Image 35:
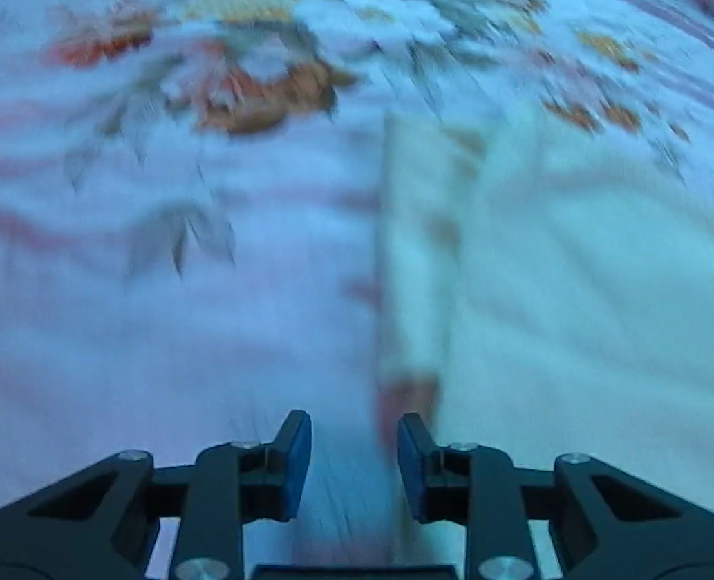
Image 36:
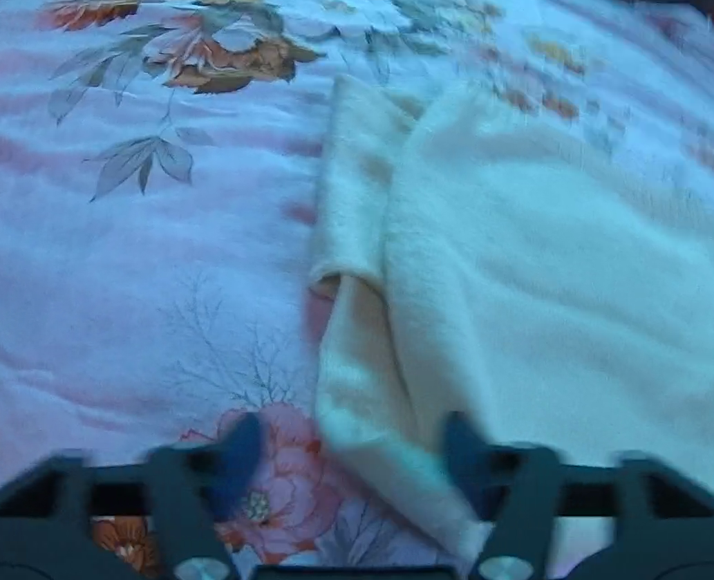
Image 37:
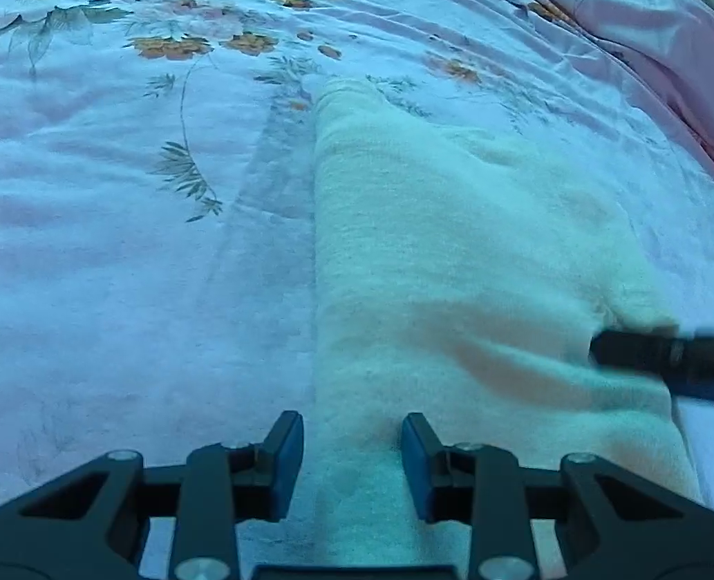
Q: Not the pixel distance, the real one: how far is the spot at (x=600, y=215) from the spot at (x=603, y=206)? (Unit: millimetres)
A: Approximately 14 mm
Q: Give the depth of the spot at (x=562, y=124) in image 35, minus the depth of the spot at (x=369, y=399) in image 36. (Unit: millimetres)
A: 133 mm
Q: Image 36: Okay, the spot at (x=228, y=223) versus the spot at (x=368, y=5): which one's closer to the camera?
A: The spot at (x=228, y=223)
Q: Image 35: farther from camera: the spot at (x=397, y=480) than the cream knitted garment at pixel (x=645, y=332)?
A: No
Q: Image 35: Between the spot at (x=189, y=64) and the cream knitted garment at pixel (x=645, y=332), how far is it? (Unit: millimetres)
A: Approximately 317 mm
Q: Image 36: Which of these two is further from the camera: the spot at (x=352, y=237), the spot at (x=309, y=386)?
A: The spot at (x=352, y=237)
